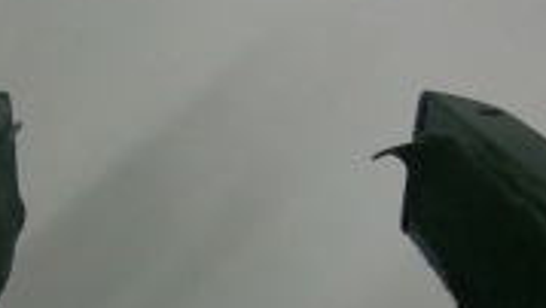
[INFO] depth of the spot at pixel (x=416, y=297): 7.3in
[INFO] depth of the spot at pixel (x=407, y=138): 7.6in
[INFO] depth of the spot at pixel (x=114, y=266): 6.5in
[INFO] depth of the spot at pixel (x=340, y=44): 7.6in
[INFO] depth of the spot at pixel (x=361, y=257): 7.2in
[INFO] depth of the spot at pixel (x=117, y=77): 6.8in
